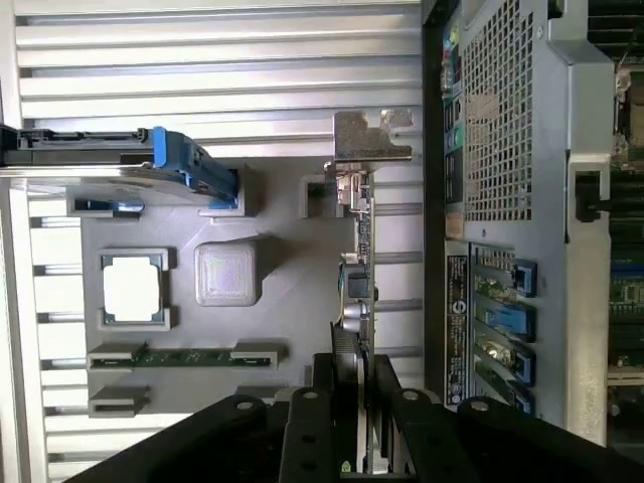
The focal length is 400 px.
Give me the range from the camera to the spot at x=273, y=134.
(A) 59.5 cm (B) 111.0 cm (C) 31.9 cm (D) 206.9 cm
(C)

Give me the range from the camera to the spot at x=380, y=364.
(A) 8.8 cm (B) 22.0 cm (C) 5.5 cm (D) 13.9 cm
(D)

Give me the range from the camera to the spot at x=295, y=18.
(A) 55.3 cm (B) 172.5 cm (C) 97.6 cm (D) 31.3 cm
(D)

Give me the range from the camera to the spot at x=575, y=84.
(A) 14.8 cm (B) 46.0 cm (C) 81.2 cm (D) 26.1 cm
(A)

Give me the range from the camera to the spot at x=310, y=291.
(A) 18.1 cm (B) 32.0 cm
(B)

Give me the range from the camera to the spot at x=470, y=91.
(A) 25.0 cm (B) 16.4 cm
(A)

